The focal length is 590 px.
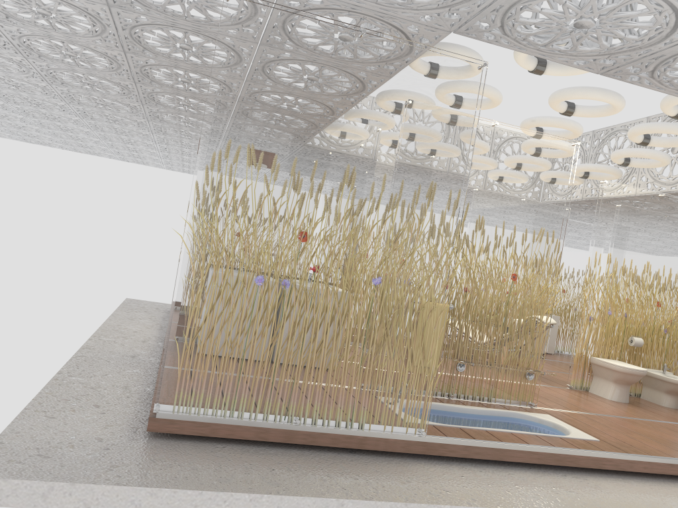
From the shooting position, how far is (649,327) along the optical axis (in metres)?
7.44

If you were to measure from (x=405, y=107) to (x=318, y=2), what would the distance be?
0.95 m

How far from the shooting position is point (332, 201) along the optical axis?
3.78m

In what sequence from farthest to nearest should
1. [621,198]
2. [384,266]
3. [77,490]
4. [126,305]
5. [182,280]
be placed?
[126,305] → [621,198] → [384,266] → [182,280] → [77,490]

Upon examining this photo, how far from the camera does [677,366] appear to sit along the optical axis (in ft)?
24.8

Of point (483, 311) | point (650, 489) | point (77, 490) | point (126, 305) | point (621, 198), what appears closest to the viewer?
point (77, 490)

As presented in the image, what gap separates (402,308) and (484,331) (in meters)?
1.84

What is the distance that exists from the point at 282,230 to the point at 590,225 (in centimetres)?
946

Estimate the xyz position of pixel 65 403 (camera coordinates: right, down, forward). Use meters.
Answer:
(-1.85, 1.01, 3.96)

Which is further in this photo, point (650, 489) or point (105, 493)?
point (650, 489)

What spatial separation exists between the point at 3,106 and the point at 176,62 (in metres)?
6.21

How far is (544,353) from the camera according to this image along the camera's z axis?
5.64 m

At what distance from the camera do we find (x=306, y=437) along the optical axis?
381 centimetres

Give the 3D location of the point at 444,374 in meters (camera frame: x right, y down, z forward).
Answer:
(0.97, 1.10, 5.39)

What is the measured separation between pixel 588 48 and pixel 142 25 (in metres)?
3.57

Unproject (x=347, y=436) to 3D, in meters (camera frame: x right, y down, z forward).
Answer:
(0.05, 1.21, 3.88)

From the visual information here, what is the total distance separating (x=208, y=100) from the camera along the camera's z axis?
3564 millimetres

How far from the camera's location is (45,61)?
679cm

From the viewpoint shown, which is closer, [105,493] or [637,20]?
[105,493]

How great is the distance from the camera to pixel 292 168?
3707mm

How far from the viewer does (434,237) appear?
397 cm

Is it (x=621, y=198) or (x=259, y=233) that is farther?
(x=621, y=198)

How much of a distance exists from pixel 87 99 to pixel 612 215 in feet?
24.2
